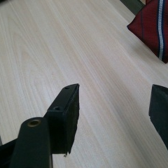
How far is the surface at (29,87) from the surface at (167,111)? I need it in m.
Roughly 0.179 m.
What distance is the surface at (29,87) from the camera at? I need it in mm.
Looks like 211 mm.
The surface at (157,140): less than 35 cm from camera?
yes
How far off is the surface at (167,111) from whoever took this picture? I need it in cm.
Maybe 7.5 cm.
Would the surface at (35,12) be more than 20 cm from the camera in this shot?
yes
